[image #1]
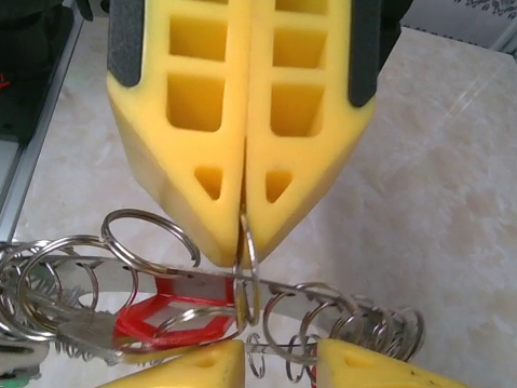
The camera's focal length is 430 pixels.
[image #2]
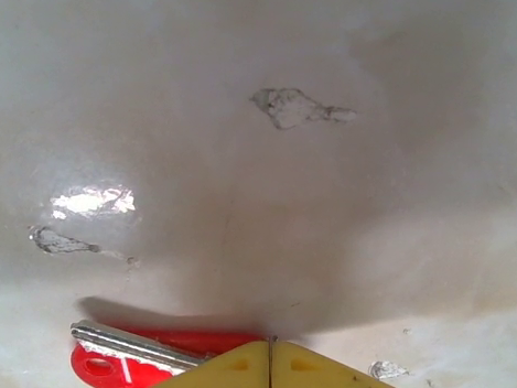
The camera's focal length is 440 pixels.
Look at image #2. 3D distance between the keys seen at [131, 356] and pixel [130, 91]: 5.9 centimeters.
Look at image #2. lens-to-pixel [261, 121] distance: 7.3 centimeters.
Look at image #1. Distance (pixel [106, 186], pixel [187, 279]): 33.2 centimeters.
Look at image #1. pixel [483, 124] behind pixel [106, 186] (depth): 21.1 centimeters.
